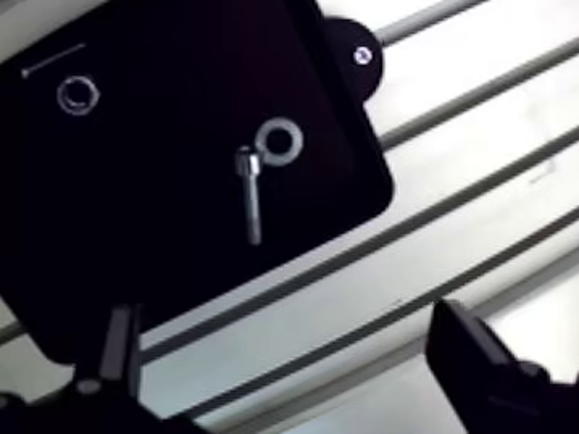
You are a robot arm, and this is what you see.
How far is it from the washer @ 278,141 over to the nut @ 81,94?

9 centimeters.

How far is it from the point at 320,326 over to the point at 252,31?

17 centimeters.

How far is it from the point at 65,108 over to the point at 542,55?

26 centimeters.

How far is it from the point at 108,373 over to the point at 420,131?

24 centimeters.

How much more depth does the point at 65,108 have than the point at 108,373?

13 centimeters.

Find which of the point at 565,237 and the nut @ 81,94 lies farther from the camera.

The point at 565,237.

is the washer @ 278,141 closer than 55 centimeters to the camera
Write 1 for yes and 0 for no.

1

Tell me the distance between the camera and the point at 420,131.

32 centimeters.

